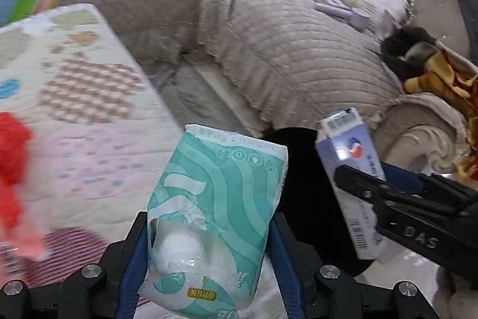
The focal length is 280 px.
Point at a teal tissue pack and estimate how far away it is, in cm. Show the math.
Position in the image: (214, 220)
Edges: (147, 208), (266, 239)
Span in the image = √((266 − 147)² + (239 − 208)²) = 123 px
Real span ≈ 5.1 cm
Depth = focal length × real span ÷ span in the image = 280 × 5.1 ÷ 123 = 11.6 cm
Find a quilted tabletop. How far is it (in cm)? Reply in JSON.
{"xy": [89, 77], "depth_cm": 30.8}
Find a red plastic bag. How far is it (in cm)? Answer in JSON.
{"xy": [0, 153], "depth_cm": 18.8}
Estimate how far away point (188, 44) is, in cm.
113.6
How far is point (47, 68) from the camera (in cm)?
30.8
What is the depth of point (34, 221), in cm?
19.6
